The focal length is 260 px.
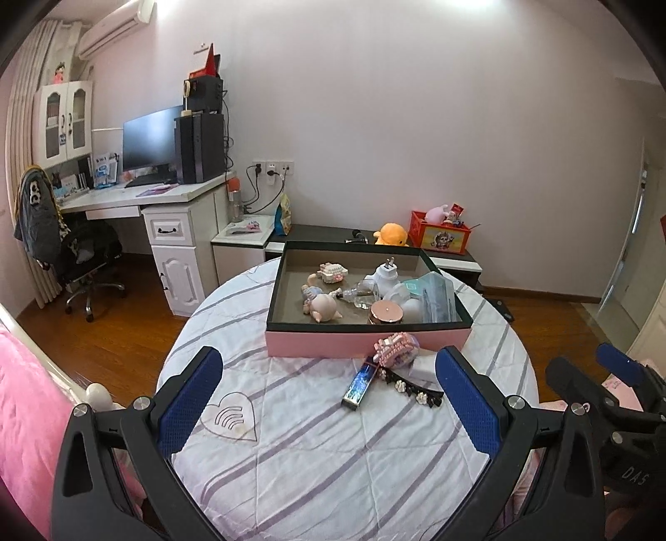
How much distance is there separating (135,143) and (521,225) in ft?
8.95

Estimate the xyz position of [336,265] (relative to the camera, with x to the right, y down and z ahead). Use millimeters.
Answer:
(17, -16, 473)

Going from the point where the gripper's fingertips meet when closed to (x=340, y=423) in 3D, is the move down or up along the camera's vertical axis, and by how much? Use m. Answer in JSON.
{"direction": "down", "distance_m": 0.127}

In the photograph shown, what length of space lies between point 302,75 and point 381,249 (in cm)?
125.2

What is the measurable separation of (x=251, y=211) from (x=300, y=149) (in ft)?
1.61

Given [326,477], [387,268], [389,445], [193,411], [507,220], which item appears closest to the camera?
[193,411]

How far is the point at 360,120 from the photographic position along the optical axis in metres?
1.24

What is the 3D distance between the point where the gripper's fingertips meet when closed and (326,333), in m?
0.18

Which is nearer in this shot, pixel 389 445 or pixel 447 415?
pixel 389 445

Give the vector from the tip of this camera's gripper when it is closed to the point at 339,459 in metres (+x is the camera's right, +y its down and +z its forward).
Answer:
(0.012, 0.148, 0.075)

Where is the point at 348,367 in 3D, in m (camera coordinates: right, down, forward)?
(0.028, 0.120, 0.315)

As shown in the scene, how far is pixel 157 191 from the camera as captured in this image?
41.35 inches

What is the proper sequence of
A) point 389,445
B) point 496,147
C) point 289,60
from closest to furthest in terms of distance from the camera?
point 389,445 < point 289,60 < point 496,147

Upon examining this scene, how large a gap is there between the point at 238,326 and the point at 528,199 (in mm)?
1953

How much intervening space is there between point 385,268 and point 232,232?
1.12 metres

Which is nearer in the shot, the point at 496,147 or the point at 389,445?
the point at 389,445

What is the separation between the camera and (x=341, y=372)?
307 mm

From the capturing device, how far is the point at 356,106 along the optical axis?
3.947ft

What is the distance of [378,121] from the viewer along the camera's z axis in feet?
4.06

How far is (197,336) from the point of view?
332 mm

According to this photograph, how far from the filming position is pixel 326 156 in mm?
1362

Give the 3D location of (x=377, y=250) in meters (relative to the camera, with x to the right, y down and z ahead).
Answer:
(0.103, -0.047, 0.509)

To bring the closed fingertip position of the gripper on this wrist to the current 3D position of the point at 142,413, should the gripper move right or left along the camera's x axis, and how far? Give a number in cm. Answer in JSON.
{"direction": "left", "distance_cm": 5.7}

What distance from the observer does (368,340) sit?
12.26 inches

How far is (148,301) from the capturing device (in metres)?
1.42

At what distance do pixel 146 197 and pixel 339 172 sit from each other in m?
1.06

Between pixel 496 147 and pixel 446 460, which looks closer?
pixel 446 460
